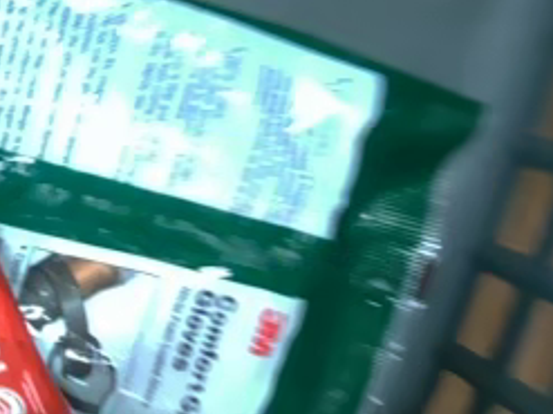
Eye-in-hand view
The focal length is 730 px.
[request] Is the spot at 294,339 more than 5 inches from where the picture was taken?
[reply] Yes.
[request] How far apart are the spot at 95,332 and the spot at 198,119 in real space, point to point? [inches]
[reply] 2.7
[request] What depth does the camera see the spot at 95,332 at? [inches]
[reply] 8.1
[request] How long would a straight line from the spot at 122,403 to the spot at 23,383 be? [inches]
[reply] 1.4
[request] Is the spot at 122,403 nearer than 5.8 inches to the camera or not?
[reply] No.
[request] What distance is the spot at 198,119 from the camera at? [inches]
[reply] 8.0
